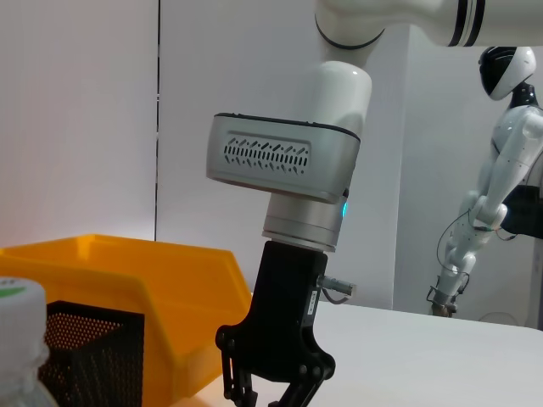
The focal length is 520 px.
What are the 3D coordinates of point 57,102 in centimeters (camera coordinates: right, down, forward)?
(-25.2, -12.6, 63.2)

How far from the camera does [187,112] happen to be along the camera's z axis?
86.1 cm

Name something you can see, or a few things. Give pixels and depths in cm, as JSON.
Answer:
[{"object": "bottle", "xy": [21, 348], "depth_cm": 13.0}]

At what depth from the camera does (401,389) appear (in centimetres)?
49.0

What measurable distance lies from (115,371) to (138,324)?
3.2 centimetres

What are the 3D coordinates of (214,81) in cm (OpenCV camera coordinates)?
(-8.4, -20.3, 84.6)

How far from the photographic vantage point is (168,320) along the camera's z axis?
1.712 feet

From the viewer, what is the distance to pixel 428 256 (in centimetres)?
265.3

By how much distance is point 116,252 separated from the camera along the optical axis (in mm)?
564

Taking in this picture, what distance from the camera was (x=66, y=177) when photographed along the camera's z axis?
2.160 feet

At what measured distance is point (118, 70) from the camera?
2.468ft

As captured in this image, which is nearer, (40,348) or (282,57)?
(40,348)

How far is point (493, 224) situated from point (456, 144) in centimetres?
94.7

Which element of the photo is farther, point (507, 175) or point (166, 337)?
point (507, 175)

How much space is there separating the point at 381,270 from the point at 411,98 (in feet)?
6.493

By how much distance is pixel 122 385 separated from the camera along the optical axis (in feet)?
1.052

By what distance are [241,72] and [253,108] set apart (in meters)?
0.060

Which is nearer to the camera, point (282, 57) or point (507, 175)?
point (282, 57)
